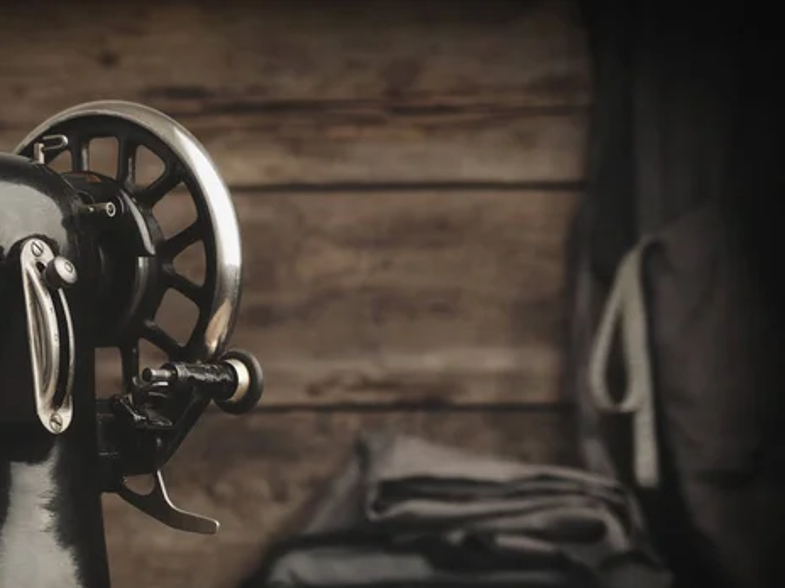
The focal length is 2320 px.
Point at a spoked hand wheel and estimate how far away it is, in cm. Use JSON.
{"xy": [149, 234], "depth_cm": 117.1}
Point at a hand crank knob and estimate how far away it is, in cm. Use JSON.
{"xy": [244, 382], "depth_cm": 116.1}
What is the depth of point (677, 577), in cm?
152.0
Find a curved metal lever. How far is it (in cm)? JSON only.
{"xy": [49, 332], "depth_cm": 111.4}
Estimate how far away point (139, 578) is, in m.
1.570
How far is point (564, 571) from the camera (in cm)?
146.8
